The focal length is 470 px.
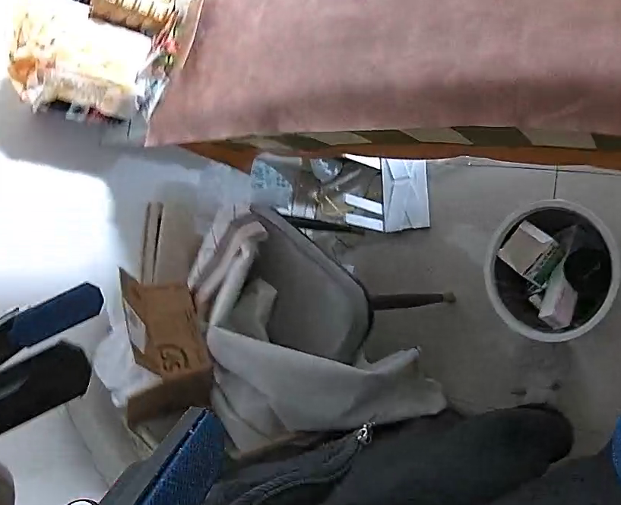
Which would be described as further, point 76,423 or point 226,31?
point 76,423

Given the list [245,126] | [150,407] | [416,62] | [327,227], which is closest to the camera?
[416,62]

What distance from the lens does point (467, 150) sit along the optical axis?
22.49 inches

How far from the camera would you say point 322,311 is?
852 mm

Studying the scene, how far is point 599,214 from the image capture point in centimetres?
90.3

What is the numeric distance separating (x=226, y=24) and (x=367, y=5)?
264 mm

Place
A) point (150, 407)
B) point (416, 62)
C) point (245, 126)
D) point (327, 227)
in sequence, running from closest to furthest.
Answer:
point (416, 62)
point (245, 126)
point (150, 407)
point (327, 227)

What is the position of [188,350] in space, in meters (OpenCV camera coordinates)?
(-0.224, 0.172, 0.812)

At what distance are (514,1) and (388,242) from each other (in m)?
0.966

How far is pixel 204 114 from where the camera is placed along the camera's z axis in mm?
641

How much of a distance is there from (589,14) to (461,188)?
2.830 ft

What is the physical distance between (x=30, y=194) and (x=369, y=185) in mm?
905

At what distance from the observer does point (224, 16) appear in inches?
25.15

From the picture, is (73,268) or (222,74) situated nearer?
(222,74)

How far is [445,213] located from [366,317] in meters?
0.478

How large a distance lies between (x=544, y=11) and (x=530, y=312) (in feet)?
2.065

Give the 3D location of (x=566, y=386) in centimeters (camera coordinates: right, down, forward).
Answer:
(58.1, 31.3, 92.7)

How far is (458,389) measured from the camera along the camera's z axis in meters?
1.116

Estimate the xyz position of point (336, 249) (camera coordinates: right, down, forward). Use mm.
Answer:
(77, -10, 1393)

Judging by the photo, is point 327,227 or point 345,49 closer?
point 345,49

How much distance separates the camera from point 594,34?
0.976ft

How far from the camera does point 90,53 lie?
0.673 meters

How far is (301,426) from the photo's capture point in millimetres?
832
